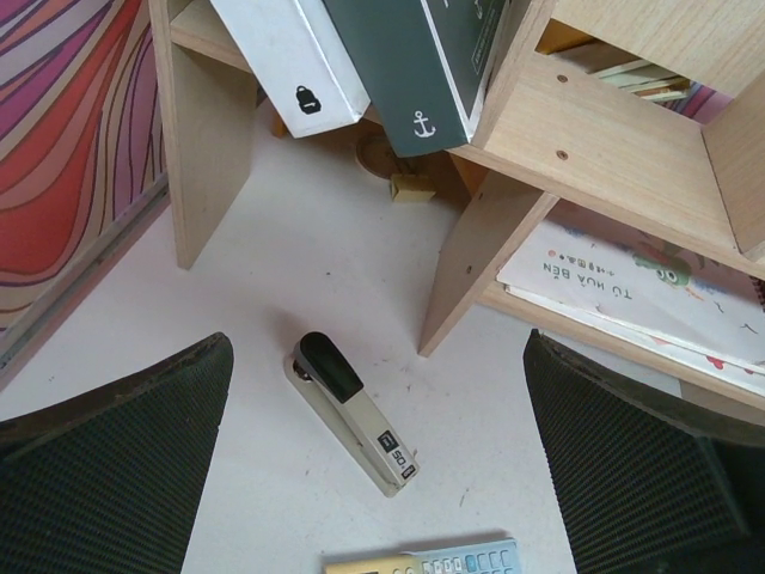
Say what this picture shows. A white desktop with a stapler on it sits between two dark gripper fingers, with a light wooden shelf unit holding boxes and books behind it.
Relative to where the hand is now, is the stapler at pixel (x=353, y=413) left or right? left
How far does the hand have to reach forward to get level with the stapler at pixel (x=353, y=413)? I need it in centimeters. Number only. 8.2
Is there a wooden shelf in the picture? Yes, there is.
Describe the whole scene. Two dark, ridged gripper fingers reach in from the left and right over a white surface where a beige and black stapler lies. Behind it is a light wooden shelf unit with a white box and a dark green box sticking out, plus some books and papers. A colorful swirling pattern covers the panel at the left, and part of a pale blue and yellow object with button-like shapes shows at the bottom.
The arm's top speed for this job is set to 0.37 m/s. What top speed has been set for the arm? The arm's top speed is set to 0.37 m/s.
